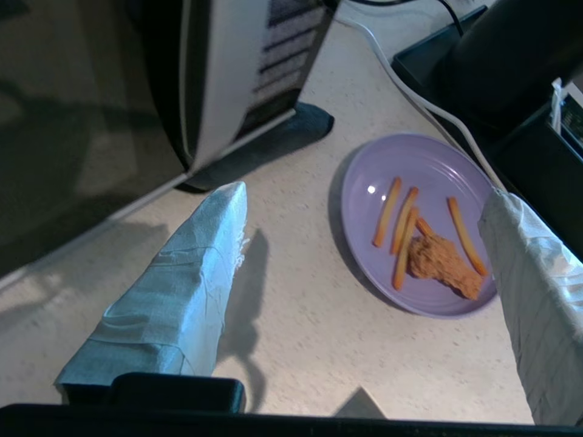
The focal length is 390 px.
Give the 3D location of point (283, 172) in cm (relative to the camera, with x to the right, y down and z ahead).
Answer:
(-0.7, -4.6, 39.2)

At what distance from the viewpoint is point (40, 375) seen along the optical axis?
0.278 meters

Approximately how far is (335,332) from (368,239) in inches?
3.83

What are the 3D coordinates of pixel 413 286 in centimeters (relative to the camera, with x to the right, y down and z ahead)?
(11.8, 6.5, 37.1)

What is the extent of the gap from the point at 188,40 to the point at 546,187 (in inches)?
15.86

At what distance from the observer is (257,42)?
200 mm

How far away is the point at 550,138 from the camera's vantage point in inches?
15.15

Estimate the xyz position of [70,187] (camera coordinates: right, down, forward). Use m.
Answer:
(-0.128, -0.018, 0.239)

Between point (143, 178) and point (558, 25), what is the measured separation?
15.47 inches

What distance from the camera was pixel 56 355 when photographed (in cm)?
28.5

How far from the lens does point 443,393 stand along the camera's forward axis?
0.341 metres

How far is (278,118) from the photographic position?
359mm

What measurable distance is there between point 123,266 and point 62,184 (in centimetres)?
10.4

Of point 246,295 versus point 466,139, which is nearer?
point 246,295

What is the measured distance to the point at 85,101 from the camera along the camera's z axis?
19.5 cm

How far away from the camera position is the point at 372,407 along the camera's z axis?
1.058ft

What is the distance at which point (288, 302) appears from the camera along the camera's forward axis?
34.0 centimetres

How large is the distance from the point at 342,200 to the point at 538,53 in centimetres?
24.9

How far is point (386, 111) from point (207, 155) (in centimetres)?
26.6

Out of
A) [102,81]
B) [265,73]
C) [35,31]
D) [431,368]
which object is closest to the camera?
[35,31]

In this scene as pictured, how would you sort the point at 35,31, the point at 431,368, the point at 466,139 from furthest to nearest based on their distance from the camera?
1. the point at 466,139
2. the point at 431,368
3. the point at 35,31

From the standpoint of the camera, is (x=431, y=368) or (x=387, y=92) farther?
(x=387, y=92)

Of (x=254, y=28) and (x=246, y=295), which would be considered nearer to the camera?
(x=254, y=28)
